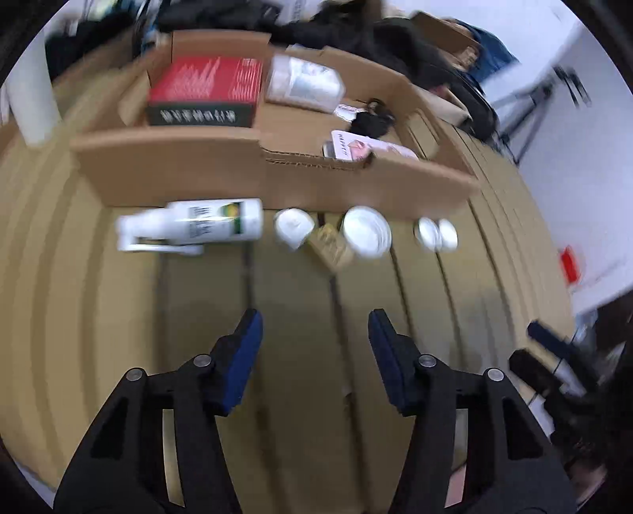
Compute the depth of the spot at pixel (417,354) in camera coordinates. In centimetres, please.
8.0 cm
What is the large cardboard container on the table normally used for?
Holding or shipping items
Tell me the distance between the camera and the white spray bottle @ (197,227). In centimetres, please.
13.0 cm
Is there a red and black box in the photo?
Yes, there is a red and black box in the photo.
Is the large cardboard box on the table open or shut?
Open
